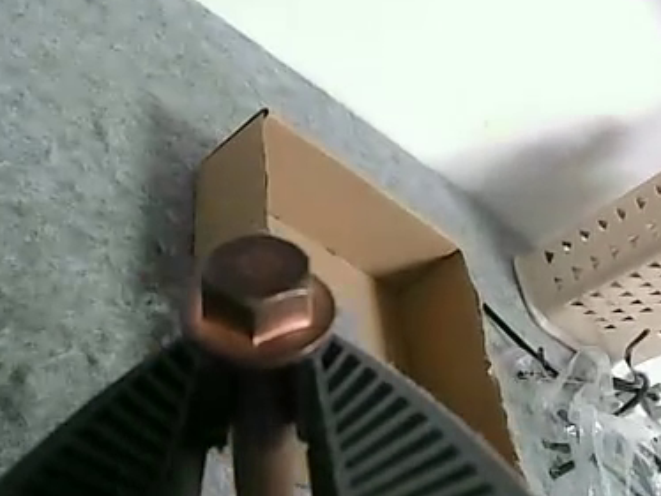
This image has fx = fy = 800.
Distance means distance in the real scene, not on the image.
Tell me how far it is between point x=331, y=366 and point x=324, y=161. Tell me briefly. About 0.268 metres, straight-line.
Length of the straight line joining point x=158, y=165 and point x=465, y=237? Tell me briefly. About 0.289 metres.
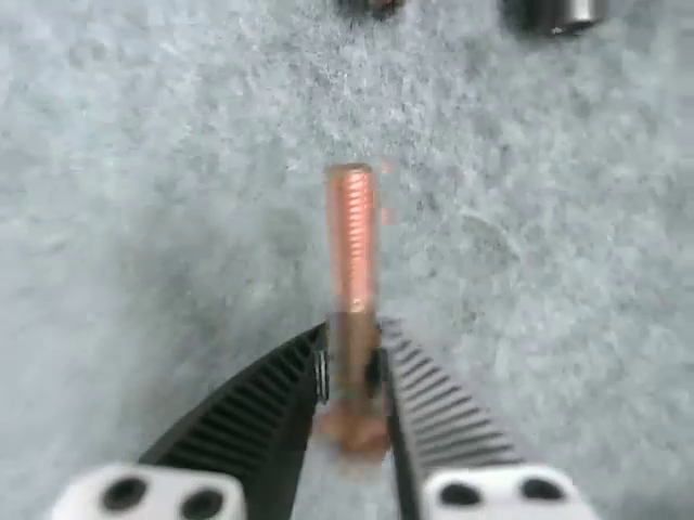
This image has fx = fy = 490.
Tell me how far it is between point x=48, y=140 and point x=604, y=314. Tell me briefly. About 0.208 metres, straight-line.
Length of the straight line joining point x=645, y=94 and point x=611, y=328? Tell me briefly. About 0.066 metres.
